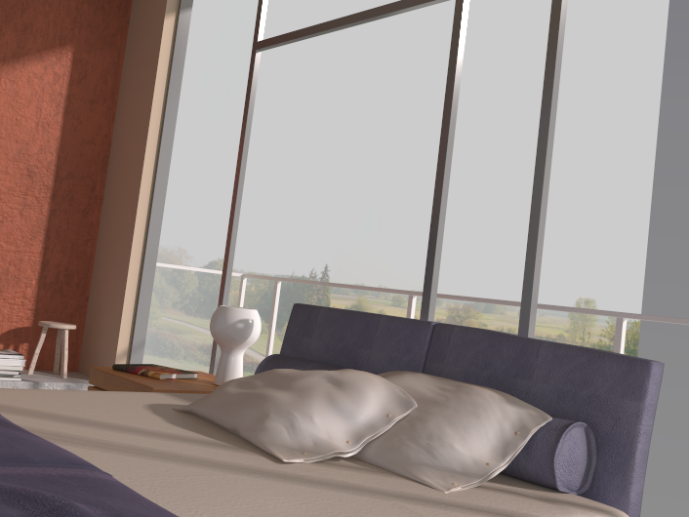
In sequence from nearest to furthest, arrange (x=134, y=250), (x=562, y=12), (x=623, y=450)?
(x=623, y=450), (x=562, y=12), (x=134, y=250)

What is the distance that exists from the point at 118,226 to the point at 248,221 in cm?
1685

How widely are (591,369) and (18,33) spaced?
470cm

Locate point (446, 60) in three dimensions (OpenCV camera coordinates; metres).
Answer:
(2.71, -5.25, 22.78)

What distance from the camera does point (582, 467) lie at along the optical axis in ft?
7.52

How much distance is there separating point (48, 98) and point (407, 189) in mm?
17193

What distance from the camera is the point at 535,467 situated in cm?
229

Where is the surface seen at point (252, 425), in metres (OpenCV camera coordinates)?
(-0.26, 0.47, 2.44)

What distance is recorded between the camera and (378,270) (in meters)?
22.6

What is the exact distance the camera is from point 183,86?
22.9 m

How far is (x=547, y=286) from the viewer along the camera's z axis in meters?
22.5

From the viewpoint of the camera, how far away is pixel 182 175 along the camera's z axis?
22763 millimetres

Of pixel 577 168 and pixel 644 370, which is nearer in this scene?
pixel 644 370

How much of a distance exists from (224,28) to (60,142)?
1788 cm

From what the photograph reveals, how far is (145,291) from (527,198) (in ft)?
59.1

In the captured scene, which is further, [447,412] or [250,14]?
[250,14]

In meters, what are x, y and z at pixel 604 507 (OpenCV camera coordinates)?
(0.64, 0.62, 2.17)

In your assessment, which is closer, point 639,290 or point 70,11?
point 70,11

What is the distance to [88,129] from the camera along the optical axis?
603 cm

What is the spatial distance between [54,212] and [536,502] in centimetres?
462

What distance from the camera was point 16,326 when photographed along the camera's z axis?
5794mm

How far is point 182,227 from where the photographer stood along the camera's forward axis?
2269 cm

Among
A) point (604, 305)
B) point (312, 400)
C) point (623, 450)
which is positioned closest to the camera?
point (623, 450)
